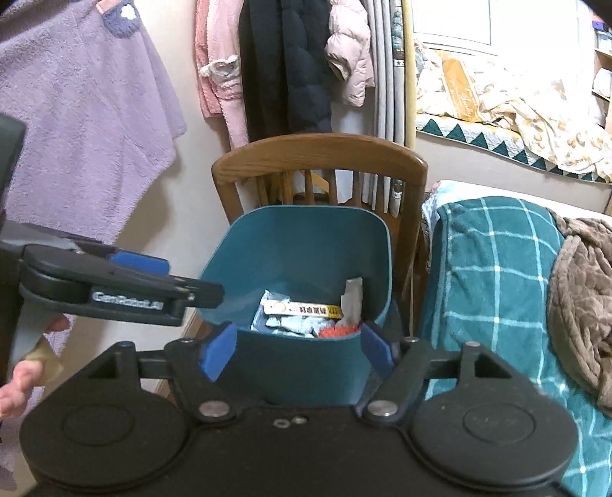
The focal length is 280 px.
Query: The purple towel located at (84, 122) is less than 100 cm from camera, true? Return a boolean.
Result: true
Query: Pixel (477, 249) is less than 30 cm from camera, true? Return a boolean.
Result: false
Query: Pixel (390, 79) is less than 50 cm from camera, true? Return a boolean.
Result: false
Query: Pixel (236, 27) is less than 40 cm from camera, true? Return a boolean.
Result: false
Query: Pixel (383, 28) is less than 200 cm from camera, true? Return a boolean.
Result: true
